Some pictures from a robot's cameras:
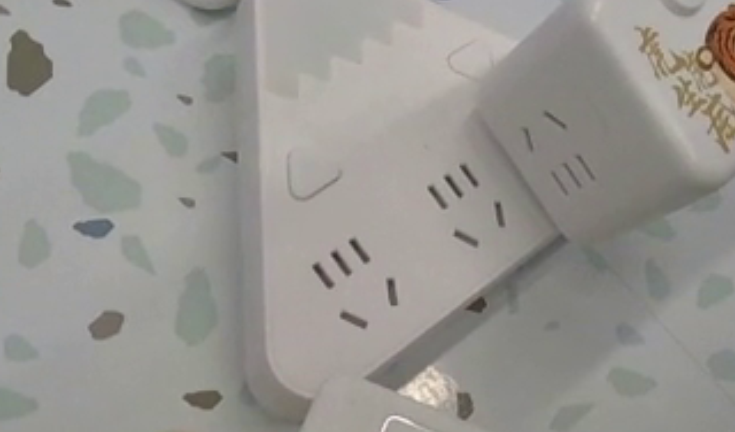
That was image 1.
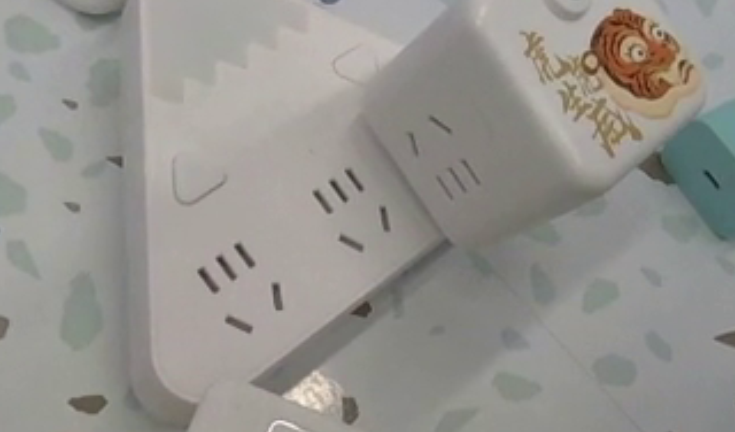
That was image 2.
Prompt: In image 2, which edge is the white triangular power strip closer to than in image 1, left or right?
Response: left

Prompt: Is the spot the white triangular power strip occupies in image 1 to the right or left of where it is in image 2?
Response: right

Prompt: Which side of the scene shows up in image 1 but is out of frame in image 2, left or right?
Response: left

